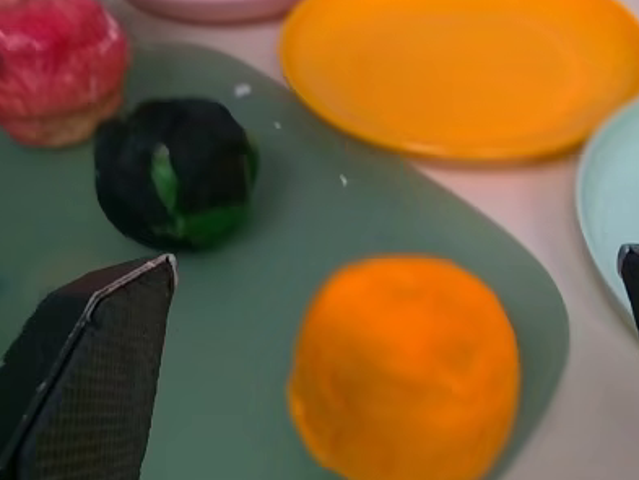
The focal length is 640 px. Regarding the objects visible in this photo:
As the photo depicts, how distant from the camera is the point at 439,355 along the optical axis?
16.6 centimetres

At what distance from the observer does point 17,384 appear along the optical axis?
64mm

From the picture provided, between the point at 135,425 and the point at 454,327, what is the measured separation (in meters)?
0.11

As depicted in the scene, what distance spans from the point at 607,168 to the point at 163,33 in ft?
0.89

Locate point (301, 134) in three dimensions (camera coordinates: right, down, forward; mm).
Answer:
(-9, -52, 316)

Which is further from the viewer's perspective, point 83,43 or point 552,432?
point 83,43

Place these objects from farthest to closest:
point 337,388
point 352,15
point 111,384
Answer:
point 352,15 > point 337,388 > point 111,384

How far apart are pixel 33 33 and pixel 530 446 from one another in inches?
10.05

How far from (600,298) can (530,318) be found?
0.03 meters

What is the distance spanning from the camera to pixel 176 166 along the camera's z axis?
0.23 m

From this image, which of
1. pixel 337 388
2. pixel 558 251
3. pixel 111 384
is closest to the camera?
pixel 111 384

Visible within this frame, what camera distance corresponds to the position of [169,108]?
0.24m

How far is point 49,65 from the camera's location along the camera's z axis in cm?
28.0

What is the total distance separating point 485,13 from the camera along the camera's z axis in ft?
1.27

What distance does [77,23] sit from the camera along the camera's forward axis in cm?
28.7

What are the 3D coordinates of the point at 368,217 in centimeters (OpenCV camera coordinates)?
(2.1, -1.0, 27.5)

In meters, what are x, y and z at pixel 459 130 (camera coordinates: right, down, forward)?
(0.068, -0.053, 0.308)

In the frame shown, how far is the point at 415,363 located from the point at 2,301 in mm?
175

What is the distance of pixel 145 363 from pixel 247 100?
0.880 ft

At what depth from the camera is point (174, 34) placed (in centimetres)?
39.7

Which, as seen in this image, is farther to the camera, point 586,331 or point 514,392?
point 586,331

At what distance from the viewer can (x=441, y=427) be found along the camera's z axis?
0.537 ft

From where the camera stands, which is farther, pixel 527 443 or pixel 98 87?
pixel 98 87
